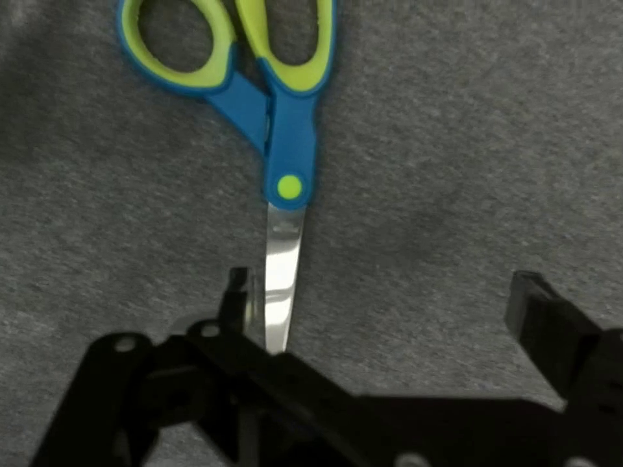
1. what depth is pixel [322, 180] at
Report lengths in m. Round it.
0.21 m
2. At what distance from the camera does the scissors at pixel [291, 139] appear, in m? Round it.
0.19 m
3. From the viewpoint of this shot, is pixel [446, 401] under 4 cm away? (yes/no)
No
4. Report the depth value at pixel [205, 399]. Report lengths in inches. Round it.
5 in
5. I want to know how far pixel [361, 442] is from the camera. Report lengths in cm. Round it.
7 cm
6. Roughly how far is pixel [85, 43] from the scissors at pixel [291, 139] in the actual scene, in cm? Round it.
9 cm
